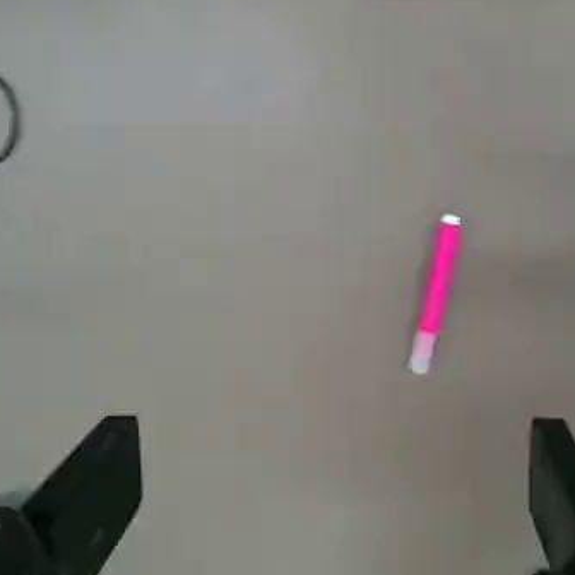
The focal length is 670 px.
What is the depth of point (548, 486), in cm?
12.1
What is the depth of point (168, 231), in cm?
54.7
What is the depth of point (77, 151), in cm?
54.0
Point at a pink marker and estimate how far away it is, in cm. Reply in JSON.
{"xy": [449, 230], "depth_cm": 52.4}
